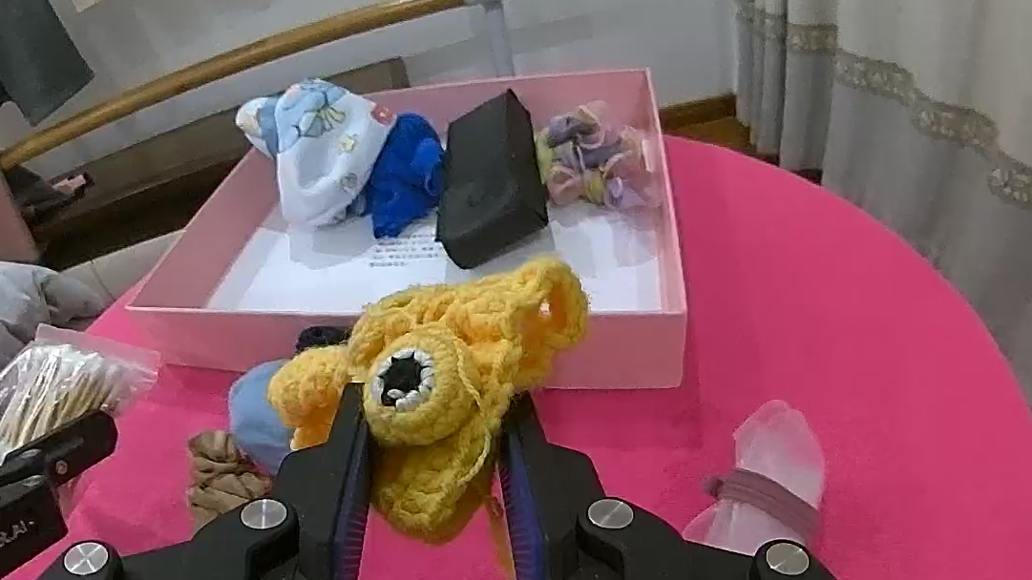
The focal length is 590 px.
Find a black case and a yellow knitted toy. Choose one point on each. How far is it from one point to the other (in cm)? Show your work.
Black case: pixel (494, 202), depth ≈ 31.1 cm
Yellow knitted toy: pixel (440, 362), depth ≈ 10.3 cm
Difference across the image ≈ 5.7 cm
Depth difference = 31.1 − 10.3 = 20.8 cm
Distance = √(difference across the image² + depth difference²) = √(5.7² + 20.8²) = 21.6 cm
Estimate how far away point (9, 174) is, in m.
1.269
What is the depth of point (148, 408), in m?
0.306
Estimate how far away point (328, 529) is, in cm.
7.4
